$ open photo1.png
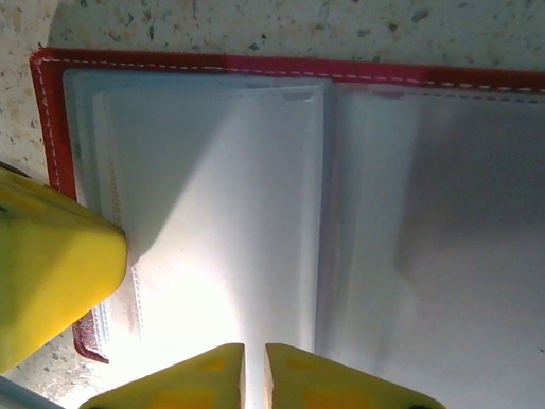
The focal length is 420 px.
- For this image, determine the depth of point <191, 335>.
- Around 123 millimeters.
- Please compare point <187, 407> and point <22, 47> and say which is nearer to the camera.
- Point <187, 407>.
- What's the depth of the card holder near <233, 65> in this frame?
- Around 94 millimeters.
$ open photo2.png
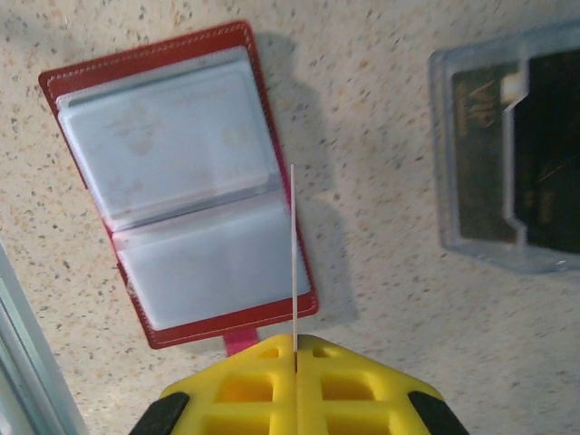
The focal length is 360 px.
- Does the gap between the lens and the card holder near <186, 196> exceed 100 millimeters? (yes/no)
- Yes.
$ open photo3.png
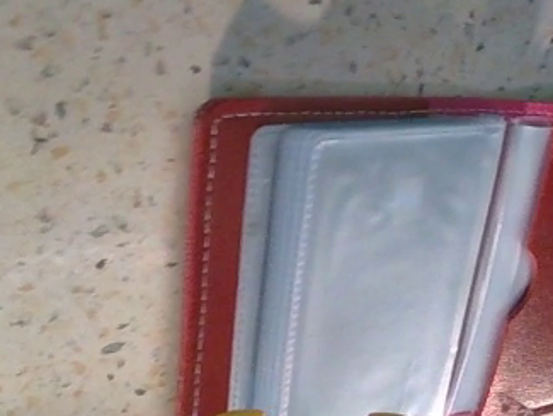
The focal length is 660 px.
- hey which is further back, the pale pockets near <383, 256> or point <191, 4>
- The pale pockets near <383, 256>.
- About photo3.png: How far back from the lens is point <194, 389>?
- Around 147 millimeters.
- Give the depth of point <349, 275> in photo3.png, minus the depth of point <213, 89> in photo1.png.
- 53 millimeters.
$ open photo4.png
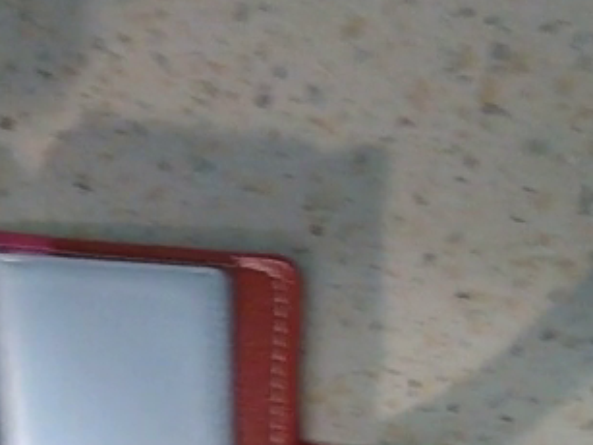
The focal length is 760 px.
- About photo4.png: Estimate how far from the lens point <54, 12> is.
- Around 163 millimeters.
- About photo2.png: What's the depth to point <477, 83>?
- Around 170 millimeters.
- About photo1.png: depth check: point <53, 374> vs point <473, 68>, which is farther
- Point <53, 374>.
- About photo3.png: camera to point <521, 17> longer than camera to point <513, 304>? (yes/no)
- No.
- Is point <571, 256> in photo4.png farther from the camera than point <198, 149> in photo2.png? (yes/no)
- No.
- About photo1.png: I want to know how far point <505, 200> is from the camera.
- Around 83 millimeters.
